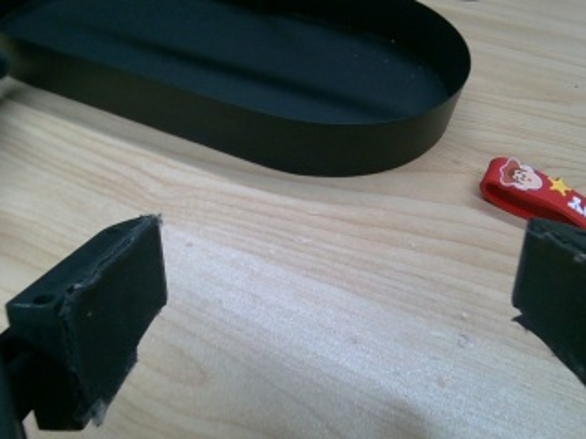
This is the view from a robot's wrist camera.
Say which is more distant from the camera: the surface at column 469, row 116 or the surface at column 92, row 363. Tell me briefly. The surface at column 469, row 116 is further away.
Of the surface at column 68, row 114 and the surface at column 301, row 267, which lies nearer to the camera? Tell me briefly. The nearer one is the surface at column 301, row 267.
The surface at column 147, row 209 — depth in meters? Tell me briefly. Maybe 0.166 metres.
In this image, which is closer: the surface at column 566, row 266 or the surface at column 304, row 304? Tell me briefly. Closer: the surface at column 566, row 266
